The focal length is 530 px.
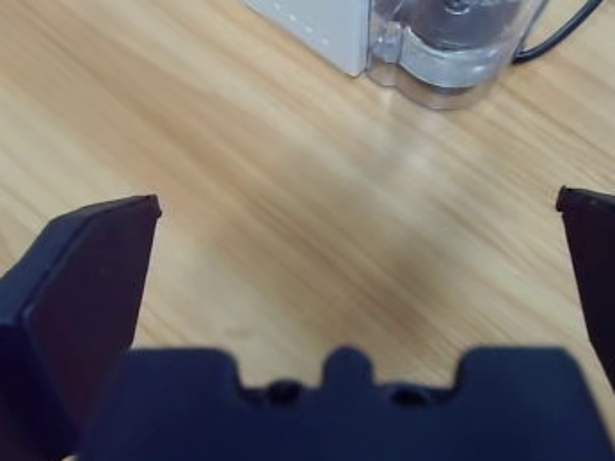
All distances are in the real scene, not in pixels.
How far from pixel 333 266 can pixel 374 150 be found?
0.070 metres

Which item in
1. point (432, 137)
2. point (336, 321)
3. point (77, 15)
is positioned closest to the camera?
point (336, 321)

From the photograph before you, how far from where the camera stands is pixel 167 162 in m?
0.299

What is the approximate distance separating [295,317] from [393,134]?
11.5 cm

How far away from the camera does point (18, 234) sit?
293 mm

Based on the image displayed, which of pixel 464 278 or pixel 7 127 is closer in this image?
pixel 464 278

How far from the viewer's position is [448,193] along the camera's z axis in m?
0.284

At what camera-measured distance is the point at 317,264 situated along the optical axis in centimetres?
27.9

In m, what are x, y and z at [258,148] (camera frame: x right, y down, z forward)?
(-0.027, -0.046, 0.298)

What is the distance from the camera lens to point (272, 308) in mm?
274

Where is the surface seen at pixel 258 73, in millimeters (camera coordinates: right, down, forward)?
(-28, -92, 311)

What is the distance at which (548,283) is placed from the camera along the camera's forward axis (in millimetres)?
267

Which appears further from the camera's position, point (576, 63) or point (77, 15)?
point (77, 15)

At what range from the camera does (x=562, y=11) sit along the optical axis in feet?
1.015

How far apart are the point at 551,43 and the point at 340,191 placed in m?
0.154

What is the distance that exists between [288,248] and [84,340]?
194 mm

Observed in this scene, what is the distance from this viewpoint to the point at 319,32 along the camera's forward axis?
11.44 inches

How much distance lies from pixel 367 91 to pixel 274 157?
0.067 m

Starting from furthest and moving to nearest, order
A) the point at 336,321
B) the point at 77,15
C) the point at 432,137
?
the point at 77,15 > the point at 432,137 > the point at 336,321

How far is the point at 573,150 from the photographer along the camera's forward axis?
11.25 inches

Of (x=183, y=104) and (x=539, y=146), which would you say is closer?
(x=539, y=146)

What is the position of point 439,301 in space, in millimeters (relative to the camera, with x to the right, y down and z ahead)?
(68, 37, 269)

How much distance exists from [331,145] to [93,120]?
0.137 meters
